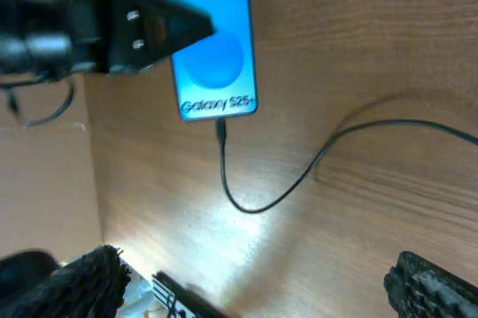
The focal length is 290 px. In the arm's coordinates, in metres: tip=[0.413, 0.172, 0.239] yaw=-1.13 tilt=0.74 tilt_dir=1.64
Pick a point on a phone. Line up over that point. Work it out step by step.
Phone: at (213, 63)
Spot straight below the gripper: (425, 160)
Gap right in the image: about -0.153 m
Gap up in the image: about 0.090 m
Image right, in the arm's axes = (cos(yaw), sin(yaw)) = (cos(-1.13), sin(-1.13)) = (0.427, -0.904)
Image up, in the arm's axes = (-sin(yaw), cos(yaw)) = (0.904, 0.427)
Move = gap right * image right + gap up * image up = -0.153 * (0.427, -0.904) + 0.090 * (0.904, 0.427) = (0.016, 0.177) m
New position = tip + move = (0.413, 0.172) + (0.016, 0.177) = (0.429, 0.349) m
Length of the move = sqrt(0.016^2 + 0.177^2) = 0.178 m
Lined up before moving (within 0.02 m)? 0.178 >= 0.02, so no
